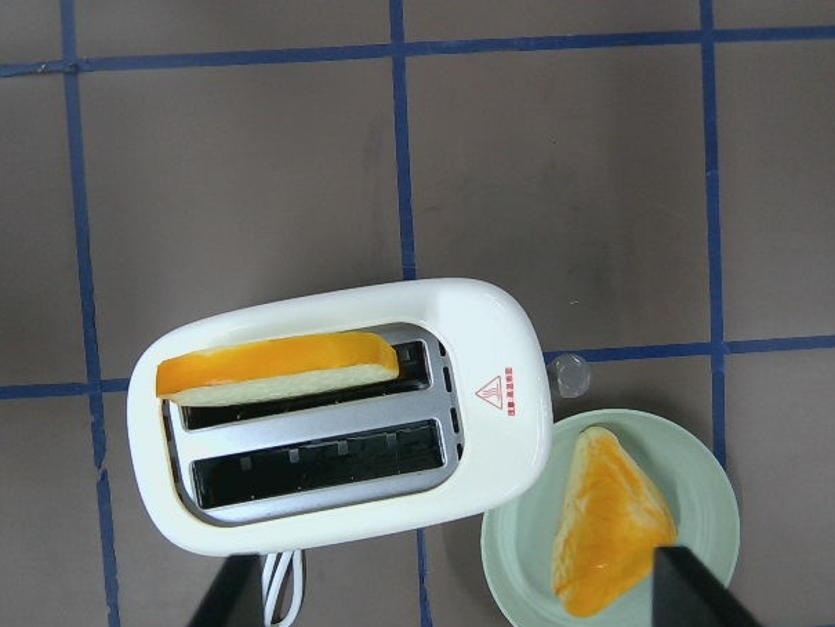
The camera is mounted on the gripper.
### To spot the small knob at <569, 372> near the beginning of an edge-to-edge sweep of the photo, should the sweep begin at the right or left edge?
right

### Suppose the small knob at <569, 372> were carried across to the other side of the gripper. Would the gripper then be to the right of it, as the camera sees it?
yes

